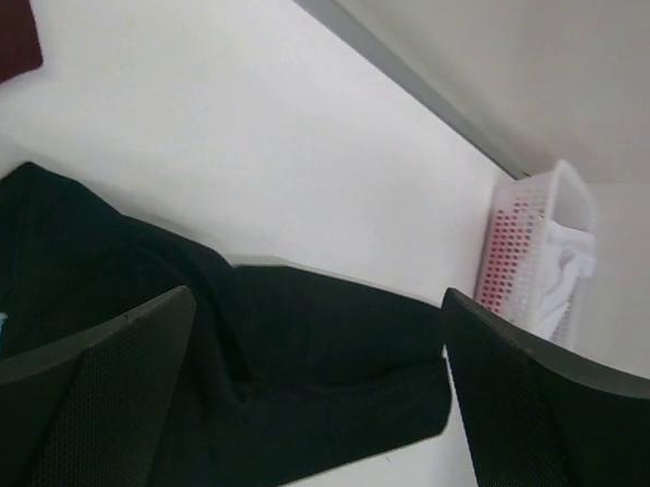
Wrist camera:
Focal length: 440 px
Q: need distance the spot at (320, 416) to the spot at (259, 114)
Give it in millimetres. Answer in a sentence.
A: It comes to 309 millimetres.
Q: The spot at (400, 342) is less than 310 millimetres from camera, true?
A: No.
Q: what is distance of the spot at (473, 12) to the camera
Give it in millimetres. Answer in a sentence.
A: The spot at (473, 12) sits about 412 millimetres away.
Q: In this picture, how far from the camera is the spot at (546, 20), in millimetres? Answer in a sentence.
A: Its depth is about 394 millimetres.
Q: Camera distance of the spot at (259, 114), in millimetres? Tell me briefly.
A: Roughly 383 millimetres.
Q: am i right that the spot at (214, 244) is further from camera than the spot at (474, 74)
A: No.
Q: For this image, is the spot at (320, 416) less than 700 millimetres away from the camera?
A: Yes.
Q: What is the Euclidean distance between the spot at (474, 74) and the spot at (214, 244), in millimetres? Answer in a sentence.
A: It's about 383 millimetres.
